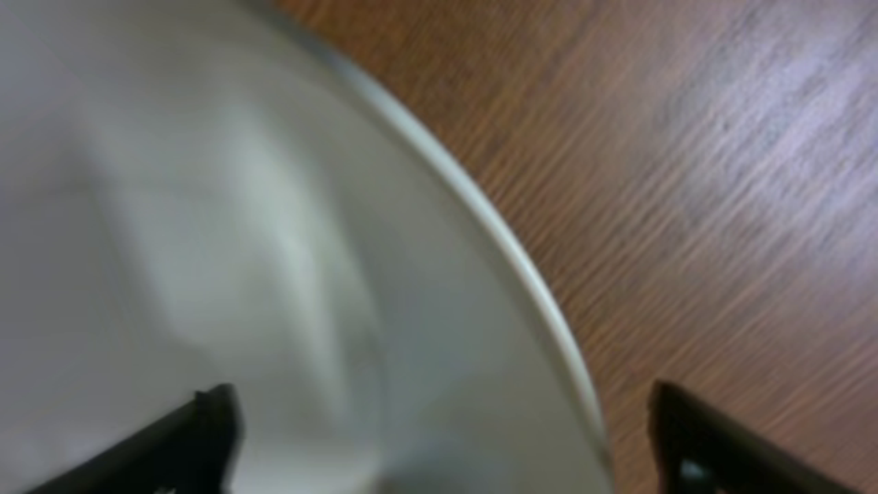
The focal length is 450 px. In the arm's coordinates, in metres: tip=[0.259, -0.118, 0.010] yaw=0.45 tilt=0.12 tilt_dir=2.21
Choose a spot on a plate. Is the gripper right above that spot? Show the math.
Plate: at (257, 244)
Where the gripper would land: (436, 356)
Error right in the image ≈ -0.042 m
Error up in the image ≈ 0.030 m
Image right, in the arm's axes = (cos(yaw), sin(yaw)) = (cos(0.45), sin(0.45)) = (0.900, 0.435)
Image up, in the arm's axes = (-sin(yaw), cos(yaw)) = (-0.435, 0.900)
Move = error right × image right + error up × image up = -0.042 × (0.900, 0.435) + 0.030 × (-0.435, 0.900) = (-0.051, 0.009) m
Target = tip + move = (0.259, -0.118) + (-0.051, 0.009) = (0.208, -0.109) m
Length of the move = √((-0.051)² + 0.009²) = 0.052 m
Lined up (within 0.02 m)? 0.052 ≥ 0.02, so no
